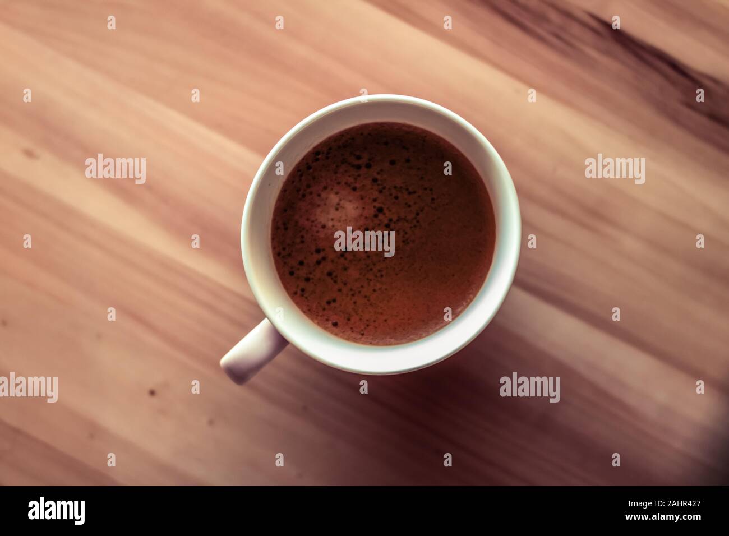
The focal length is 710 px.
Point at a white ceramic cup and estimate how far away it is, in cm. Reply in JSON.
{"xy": [288, 312], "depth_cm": 22.7}
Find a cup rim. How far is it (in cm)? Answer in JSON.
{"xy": [505, 206], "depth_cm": 21.5}
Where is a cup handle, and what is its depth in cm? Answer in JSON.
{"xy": [253, 352], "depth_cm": 21.3}
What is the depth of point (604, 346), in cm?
25.7
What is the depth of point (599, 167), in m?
0.254
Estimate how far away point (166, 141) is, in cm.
25.7
